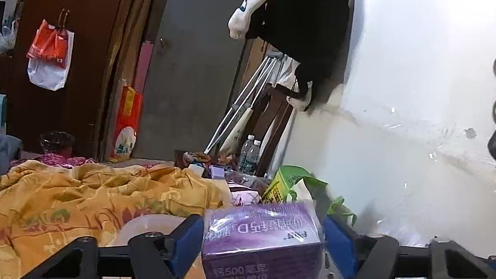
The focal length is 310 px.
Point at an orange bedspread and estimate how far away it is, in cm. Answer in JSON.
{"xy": [70, 204], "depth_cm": 80.4}
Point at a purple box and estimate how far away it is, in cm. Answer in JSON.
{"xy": [262, 241], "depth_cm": 12.8}
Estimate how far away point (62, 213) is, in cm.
74.7
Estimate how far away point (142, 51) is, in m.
2.263
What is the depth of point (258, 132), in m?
1.690
